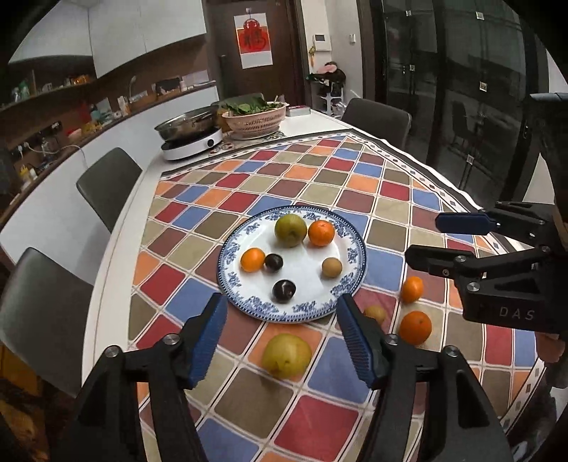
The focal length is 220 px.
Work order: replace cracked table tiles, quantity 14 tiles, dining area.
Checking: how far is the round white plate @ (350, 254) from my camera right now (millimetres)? 299
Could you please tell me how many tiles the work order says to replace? The work order says to replace 14 tiles.
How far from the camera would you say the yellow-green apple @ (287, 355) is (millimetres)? 180
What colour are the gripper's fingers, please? Black
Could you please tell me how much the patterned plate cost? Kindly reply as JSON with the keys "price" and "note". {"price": null, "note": "The price can't be told from the photo."}
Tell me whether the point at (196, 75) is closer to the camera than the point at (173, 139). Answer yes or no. no
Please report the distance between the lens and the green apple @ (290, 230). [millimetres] 310
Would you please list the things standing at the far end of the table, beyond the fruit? Pan, portable cooker, basket of greens
